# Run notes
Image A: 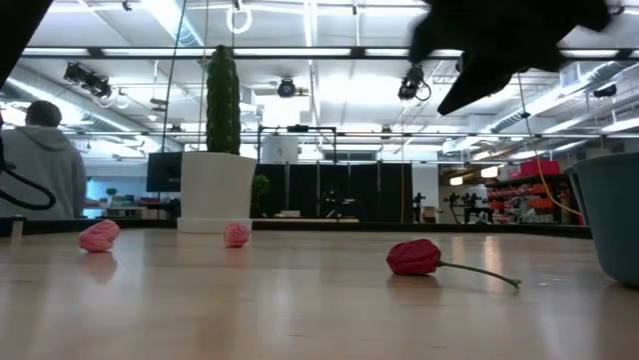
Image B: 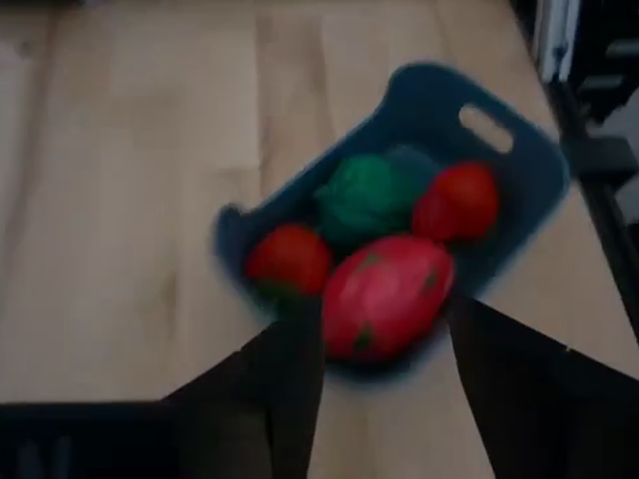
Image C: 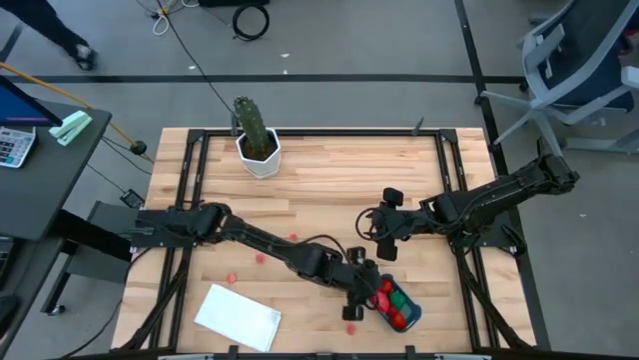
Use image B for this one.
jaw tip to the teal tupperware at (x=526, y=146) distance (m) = 0.138
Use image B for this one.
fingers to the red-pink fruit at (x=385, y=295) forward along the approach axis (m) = 0.061
